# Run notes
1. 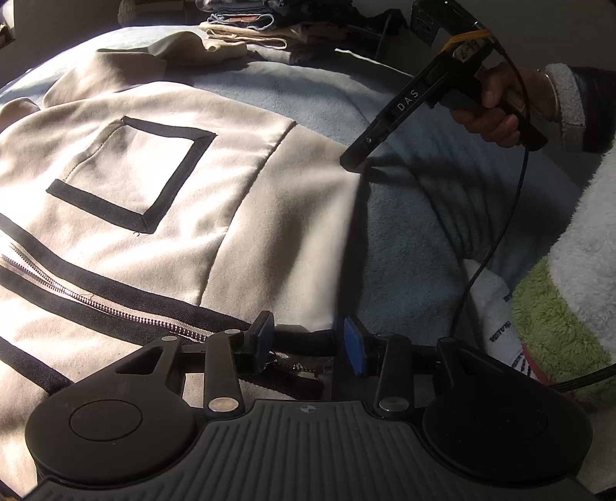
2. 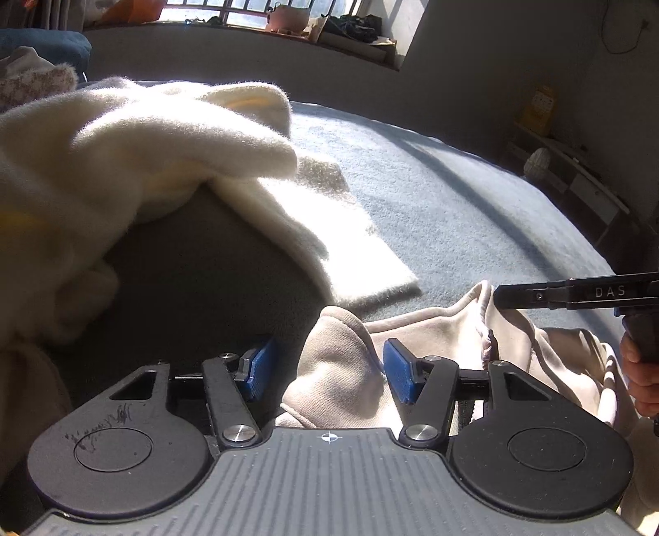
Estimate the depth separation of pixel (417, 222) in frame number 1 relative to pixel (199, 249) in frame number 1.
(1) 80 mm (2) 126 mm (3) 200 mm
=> 1
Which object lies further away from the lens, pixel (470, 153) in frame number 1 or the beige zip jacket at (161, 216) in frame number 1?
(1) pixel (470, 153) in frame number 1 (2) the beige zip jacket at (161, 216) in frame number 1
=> 1
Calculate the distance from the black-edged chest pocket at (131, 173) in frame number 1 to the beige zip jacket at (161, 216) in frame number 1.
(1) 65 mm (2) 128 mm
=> 1
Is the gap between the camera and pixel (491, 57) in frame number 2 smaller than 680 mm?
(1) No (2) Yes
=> 1
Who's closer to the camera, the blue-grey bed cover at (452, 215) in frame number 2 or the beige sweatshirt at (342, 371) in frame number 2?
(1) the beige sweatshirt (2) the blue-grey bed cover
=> 1
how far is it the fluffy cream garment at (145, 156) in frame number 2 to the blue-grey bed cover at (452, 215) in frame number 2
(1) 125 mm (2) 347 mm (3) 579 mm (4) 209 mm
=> 2
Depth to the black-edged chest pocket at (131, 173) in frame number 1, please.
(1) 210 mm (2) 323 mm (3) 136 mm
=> 1
